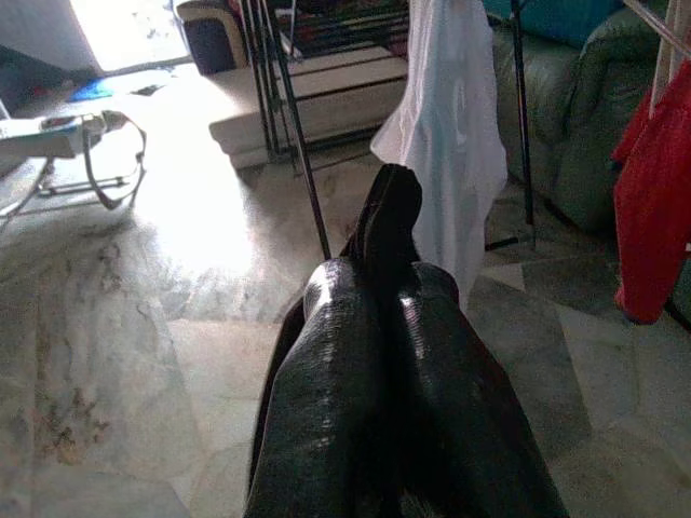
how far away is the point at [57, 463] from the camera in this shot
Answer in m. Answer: Somewhere near 0.818 m.
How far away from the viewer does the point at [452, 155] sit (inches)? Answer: The depth is 16.3 in.
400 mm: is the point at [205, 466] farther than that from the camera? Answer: Yes.
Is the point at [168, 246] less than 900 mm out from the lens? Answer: No.
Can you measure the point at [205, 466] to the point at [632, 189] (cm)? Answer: Around 83.1 cm, point to point.
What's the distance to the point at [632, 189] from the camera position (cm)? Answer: I'd estimate 62.5 cm.
